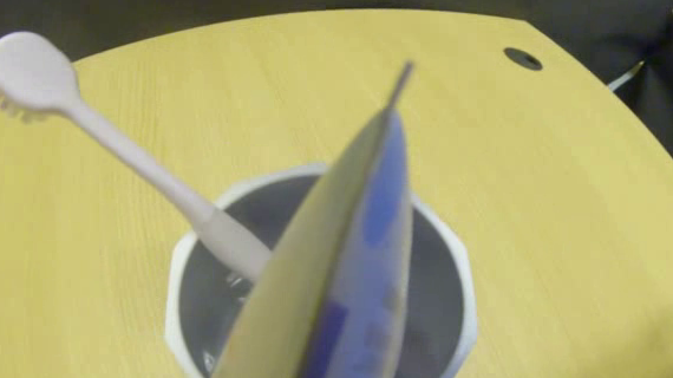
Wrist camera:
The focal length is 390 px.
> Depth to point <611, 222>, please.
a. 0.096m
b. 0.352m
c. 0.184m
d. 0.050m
b
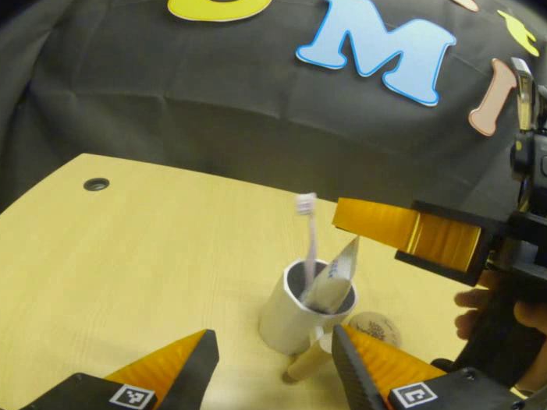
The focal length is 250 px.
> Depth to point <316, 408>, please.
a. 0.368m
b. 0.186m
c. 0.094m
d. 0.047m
b
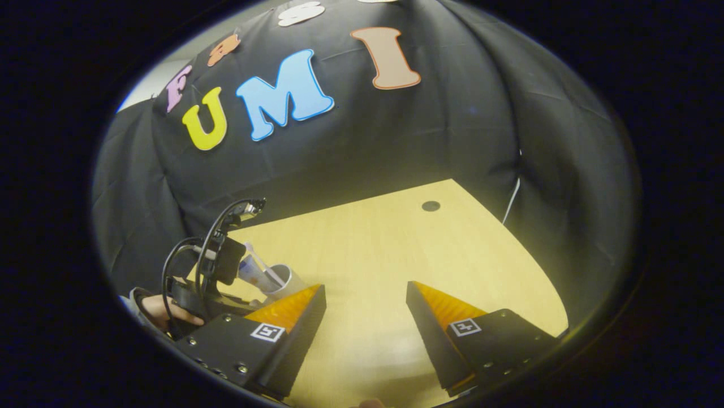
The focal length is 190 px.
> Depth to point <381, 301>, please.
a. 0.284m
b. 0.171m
a
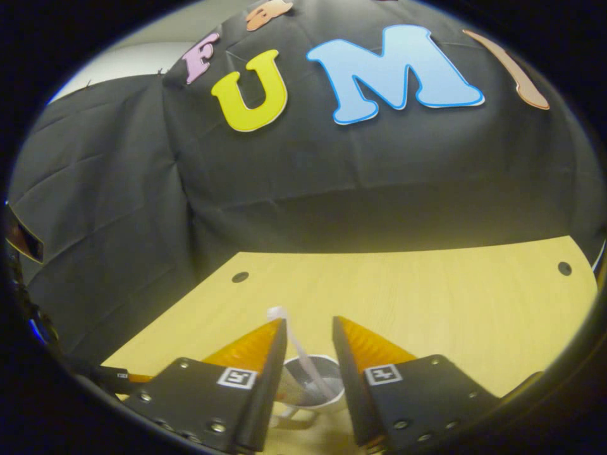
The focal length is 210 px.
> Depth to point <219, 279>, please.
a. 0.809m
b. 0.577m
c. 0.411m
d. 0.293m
b
